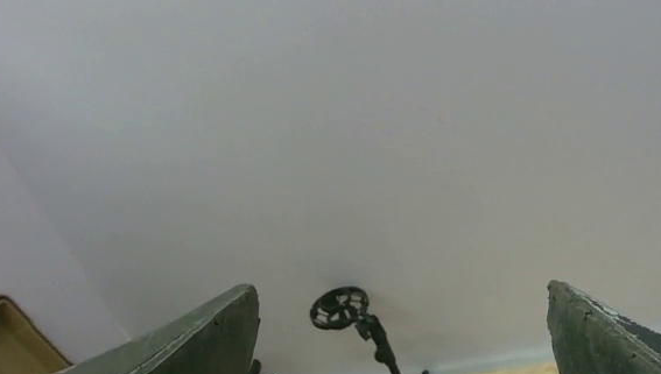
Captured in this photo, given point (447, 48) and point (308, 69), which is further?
point (308, 69)

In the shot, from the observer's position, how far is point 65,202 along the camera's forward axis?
0.943 m

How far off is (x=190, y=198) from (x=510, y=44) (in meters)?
0.549

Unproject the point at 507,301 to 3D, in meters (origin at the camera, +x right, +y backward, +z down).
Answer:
(0.282, -0.780, 0.182)

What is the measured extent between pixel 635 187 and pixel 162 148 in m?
0.699

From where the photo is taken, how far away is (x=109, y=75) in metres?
0.792

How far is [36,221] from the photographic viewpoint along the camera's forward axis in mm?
950

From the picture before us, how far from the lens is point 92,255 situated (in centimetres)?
99.7

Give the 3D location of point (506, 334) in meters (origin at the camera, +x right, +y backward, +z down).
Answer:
(0.266, -0.744, 0.224)

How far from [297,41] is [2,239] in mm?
605

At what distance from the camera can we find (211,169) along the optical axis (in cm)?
81.4

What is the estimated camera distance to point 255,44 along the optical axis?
2.290ft

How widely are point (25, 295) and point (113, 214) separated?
184mm

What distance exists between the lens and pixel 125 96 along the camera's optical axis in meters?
0.801

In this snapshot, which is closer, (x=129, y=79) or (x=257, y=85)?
(x=257, y=85)

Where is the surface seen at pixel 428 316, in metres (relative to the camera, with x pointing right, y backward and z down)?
(0.164, -0.834, 0.214)

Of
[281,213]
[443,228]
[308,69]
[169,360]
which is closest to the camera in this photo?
[169,360]

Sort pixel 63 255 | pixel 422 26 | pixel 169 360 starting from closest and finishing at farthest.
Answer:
1. pixel 169 360
2. pixel 422 26
3. pixel 63 255

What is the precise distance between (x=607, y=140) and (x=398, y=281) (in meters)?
0.388

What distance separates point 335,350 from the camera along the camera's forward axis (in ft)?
2.985

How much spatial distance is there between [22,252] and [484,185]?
0.769m

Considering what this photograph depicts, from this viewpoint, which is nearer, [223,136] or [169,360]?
[169,360]

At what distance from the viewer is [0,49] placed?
82.9 centimetres
